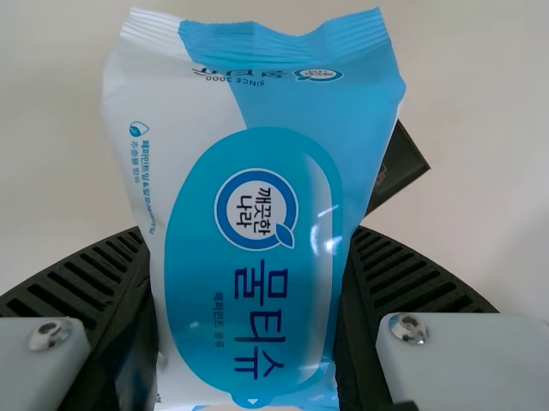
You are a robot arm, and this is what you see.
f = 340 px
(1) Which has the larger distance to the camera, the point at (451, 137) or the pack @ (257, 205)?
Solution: point at (451, 137)
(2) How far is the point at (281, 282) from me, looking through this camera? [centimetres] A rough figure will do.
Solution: 9
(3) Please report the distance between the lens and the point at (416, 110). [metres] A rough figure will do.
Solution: 0.22
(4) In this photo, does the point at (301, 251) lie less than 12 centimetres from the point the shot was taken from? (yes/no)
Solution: yes
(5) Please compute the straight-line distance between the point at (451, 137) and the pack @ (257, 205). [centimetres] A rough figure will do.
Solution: 19
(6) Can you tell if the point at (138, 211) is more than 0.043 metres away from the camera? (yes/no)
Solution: yes
